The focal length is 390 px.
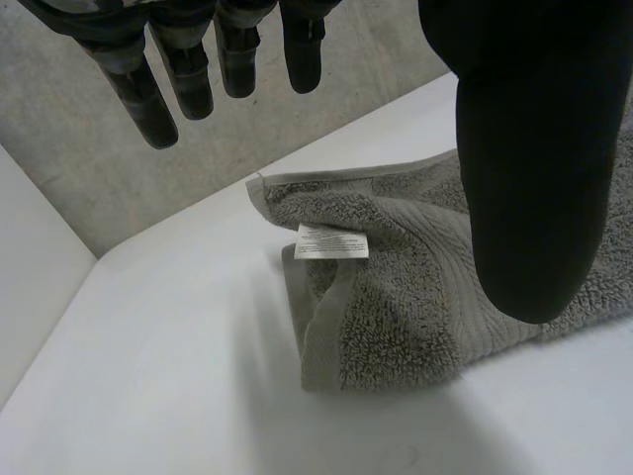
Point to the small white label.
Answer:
(332, 240)

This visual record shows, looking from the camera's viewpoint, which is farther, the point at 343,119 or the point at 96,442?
the point at 343,119

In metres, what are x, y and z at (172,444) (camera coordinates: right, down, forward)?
(-0.079, 0.112, 0.211)

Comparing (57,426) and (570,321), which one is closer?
(570,321)

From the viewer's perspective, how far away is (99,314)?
424mm

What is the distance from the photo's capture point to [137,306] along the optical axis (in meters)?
0.40

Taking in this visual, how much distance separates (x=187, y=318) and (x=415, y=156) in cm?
29.0

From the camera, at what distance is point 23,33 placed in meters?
0.52

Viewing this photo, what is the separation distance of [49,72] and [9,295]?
0.33 m

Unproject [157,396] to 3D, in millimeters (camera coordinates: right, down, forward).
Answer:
(-105, 102, 254)

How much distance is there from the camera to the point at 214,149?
640mm

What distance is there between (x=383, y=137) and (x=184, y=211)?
34.5 centimetres

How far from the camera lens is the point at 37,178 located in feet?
1.94

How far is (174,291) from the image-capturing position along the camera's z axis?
0.39 metres

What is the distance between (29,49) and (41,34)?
0.03 m

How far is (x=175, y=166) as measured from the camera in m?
0.64

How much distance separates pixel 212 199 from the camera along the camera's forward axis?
640 millimetres

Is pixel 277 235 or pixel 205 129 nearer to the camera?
pixel 277 235
